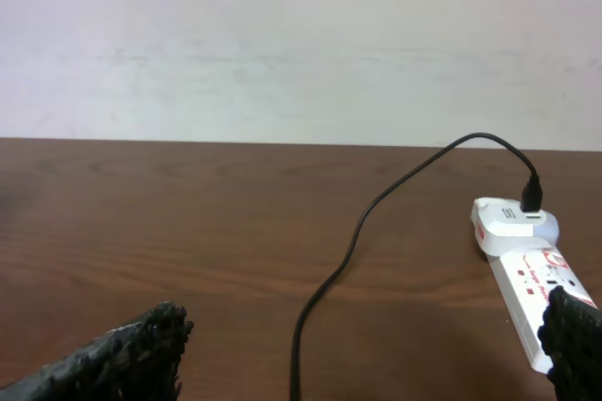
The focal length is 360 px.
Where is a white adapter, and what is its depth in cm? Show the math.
Pixel: (516, 234)
Edge pixels: (501, 290), (565, 262)
Size in the image = √((565 − 501)² + (290 − 262)²) = 70 px
True size ≈ 6.5 cm
Distance from the camera = focal length × true size ÷ size in the image = 360 × 6.5 ÷ 70 = 33.4 cm
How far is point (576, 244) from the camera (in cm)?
39.0
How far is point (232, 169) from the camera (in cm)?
54.3
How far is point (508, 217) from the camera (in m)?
0.331
